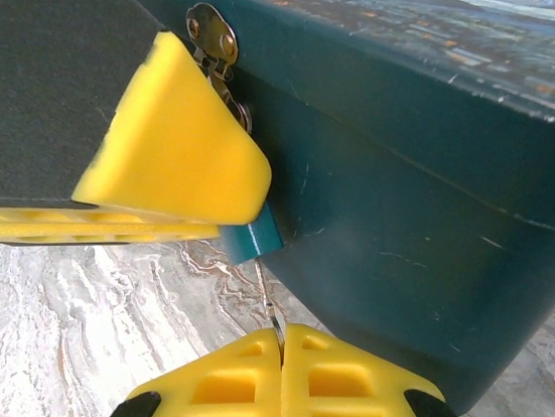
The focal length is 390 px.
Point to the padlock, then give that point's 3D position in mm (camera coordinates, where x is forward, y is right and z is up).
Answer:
[253,240], at (98, -6, -8)

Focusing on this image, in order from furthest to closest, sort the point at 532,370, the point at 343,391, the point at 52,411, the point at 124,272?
the point at 124,272 > the point at 52,411 > the point at 532,370 > the point at 343,391

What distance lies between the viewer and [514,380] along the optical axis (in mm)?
141

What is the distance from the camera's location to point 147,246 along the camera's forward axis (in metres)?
0.209

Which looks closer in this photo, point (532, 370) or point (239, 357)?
point (239, 357)

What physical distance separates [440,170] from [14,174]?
0.069m

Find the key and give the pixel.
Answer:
[268,304]

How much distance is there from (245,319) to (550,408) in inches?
4.58

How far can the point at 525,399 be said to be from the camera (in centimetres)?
13.7

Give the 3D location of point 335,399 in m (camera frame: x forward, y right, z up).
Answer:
(0.062, 0.009, -0.030)

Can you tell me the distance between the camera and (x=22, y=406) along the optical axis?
0.178 meters

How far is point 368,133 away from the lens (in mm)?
70

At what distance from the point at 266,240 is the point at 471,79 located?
6.1cm

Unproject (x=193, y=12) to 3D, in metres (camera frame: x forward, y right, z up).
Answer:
(0.094, -0.020, 0.048)

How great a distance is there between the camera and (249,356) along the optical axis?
0.254ft

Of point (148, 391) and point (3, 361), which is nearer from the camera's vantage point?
point (148, 391)

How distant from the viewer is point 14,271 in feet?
0.727

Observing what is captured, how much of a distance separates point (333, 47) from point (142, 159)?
1.53 inches

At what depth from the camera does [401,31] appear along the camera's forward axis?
0.065m
